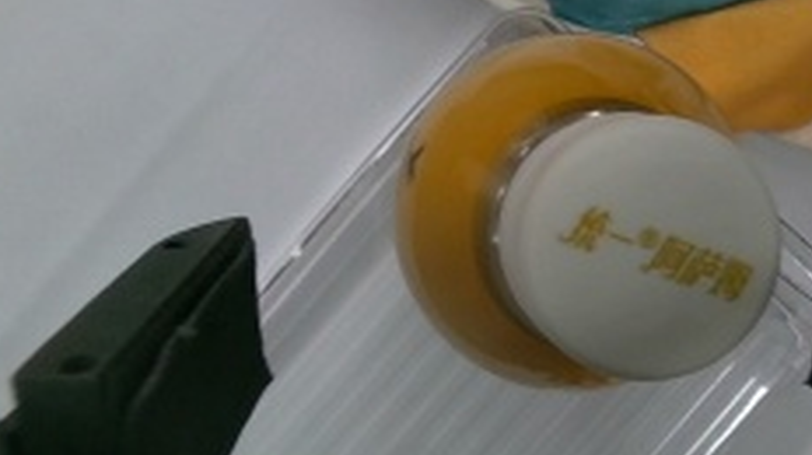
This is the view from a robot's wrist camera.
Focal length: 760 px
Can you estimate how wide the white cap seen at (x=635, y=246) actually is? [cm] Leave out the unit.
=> 3.2
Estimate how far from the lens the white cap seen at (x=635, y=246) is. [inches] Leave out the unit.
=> 3.3
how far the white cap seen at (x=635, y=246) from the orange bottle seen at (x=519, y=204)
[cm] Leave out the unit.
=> 1.3
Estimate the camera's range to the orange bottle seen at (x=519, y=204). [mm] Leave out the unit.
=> 85
